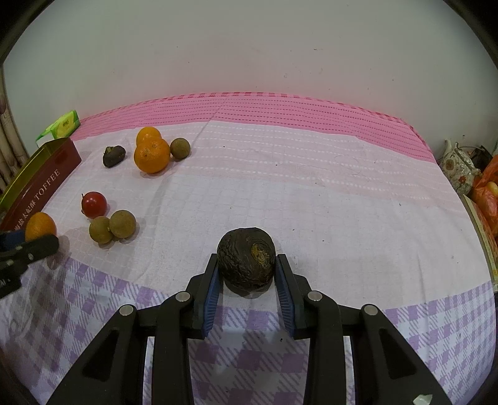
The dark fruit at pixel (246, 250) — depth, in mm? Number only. 104
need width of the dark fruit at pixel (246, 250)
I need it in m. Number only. 0.034
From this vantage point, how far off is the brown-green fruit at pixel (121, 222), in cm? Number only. 12.6
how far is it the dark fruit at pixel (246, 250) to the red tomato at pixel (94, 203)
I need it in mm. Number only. 155
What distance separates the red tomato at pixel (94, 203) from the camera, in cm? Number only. 14.1
